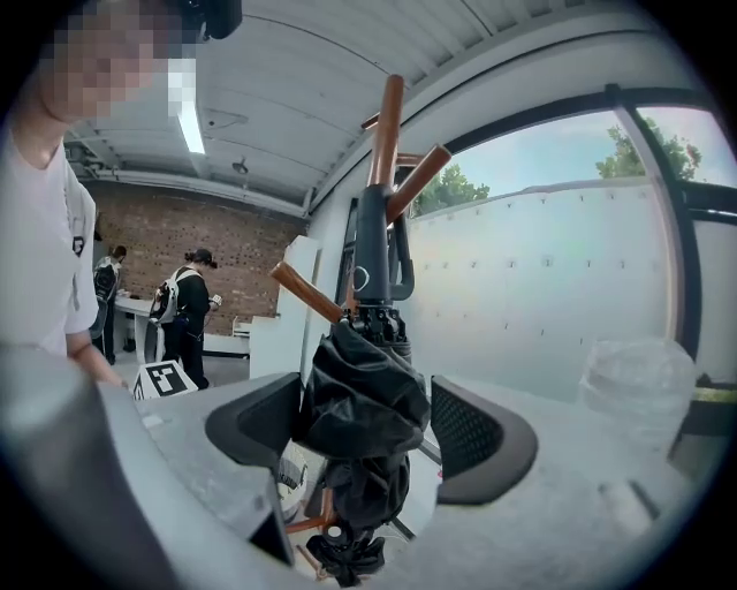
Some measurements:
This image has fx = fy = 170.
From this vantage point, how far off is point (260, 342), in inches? 68.6 inches
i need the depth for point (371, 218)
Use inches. 5.5 inches
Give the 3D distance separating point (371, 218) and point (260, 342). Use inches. 82.1 inches
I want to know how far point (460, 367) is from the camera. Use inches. 34.2 inches
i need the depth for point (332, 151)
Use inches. 63.8 inches
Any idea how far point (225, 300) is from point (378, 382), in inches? 117.6 inches
